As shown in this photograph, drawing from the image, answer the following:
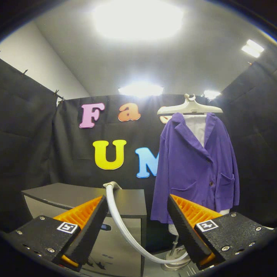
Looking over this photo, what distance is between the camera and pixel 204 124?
589mm

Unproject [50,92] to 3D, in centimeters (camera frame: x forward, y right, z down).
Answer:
(111.7, -102.5, -63.4)

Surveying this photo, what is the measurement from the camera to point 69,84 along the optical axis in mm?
1951

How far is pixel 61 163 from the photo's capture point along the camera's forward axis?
1020 millimetres

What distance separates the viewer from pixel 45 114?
1045 mm

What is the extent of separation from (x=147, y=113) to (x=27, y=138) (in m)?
1.211

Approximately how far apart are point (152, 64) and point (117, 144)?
2039 mm

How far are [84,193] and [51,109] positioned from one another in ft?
3.866

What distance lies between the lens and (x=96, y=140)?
117.9 centimetres

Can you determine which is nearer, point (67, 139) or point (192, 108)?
point (192, 108)

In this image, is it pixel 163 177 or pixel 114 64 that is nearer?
pixel 163 177

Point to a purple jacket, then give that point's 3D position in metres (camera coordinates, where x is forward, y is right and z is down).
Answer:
[194,169], at (0.520, 0.255, 0.159)

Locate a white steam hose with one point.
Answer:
(123, 228)

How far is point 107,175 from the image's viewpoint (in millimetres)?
1070

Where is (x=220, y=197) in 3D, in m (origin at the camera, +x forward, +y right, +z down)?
(0.433, 0.384, 0.306)

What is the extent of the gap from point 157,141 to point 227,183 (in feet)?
2.568

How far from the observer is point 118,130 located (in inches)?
48.42

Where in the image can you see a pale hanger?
[189, 107]

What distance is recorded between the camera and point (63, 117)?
3.910 ft

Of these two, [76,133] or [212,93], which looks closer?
[76,133]

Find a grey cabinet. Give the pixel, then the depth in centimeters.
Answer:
[128,203], 42.2 centimeters
